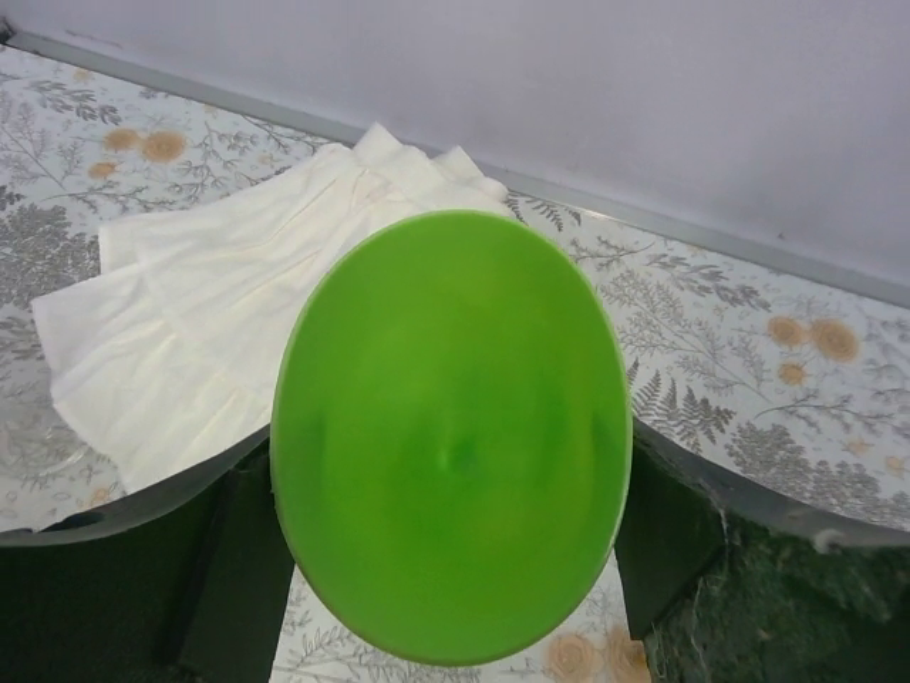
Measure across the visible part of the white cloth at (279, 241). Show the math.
Real size ≈ 30.9 cm
Edge pixels: (70, 423), (396, 141)
Size in pixels = √((396 − 70)² + (423 − 141)²) = 431 px
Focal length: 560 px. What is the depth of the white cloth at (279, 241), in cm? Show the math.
Distance = focal length × real size ÷ size in pixels = 560 × 30.9 ÷ 431 = 40.1 cm
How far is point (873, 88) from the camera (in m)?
0.373
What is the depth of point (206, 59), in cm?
53.5
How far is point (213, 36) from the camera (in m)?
0.508
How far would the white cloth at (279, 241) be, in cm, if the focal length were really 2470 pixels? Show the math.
Distance = focal length × real size ÷ size in pixels = 2470 × 30.9 ÷ 431 = 177.1 cm
